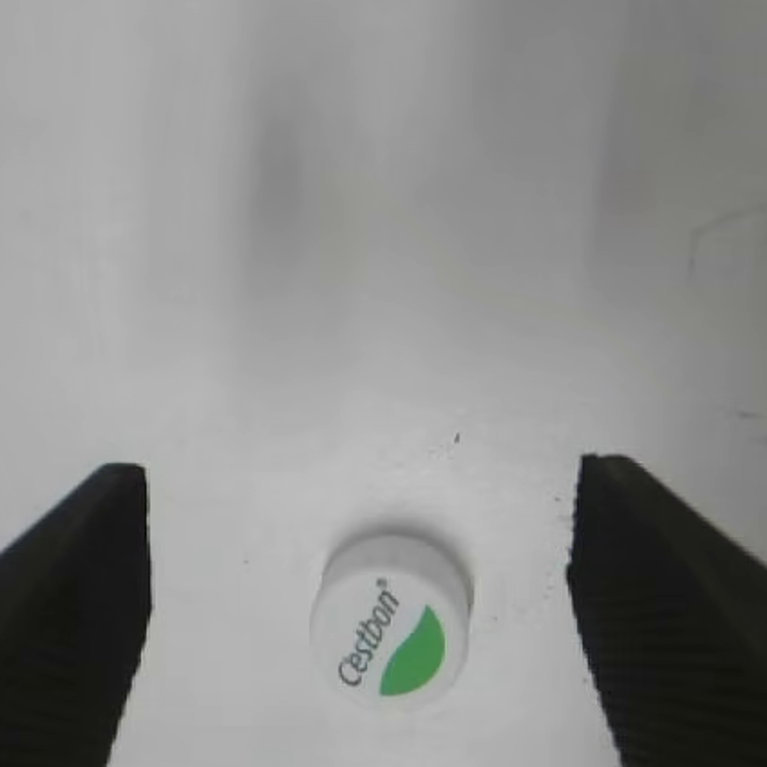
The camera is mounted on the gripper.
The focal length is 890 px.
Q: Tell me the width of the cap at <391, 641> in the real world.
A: Just about 0.031 m.
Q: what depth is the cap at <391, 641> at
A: About 0.176 m.
